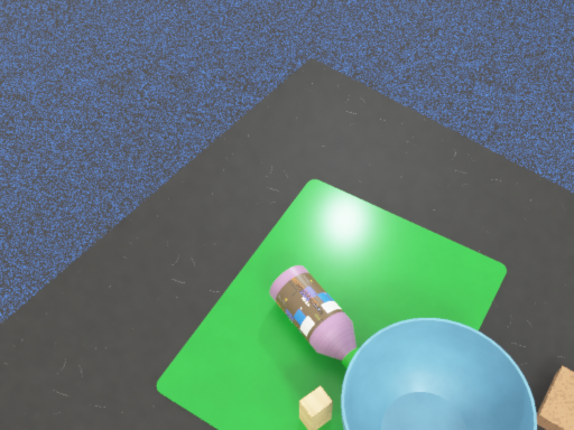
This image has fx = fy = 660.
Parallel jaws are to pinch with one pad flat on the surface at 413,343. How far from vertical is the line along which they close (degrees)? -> 70 degrees
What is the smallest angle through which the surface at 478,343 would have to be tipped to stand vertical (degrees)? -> 5 degrees
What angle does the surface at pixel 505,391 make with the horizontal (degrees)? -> 71 degrees
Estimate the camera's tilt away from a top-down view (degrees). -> 36 degrees
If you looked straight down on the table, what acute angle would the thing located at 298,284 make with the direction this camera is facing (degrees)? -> 35 degrees
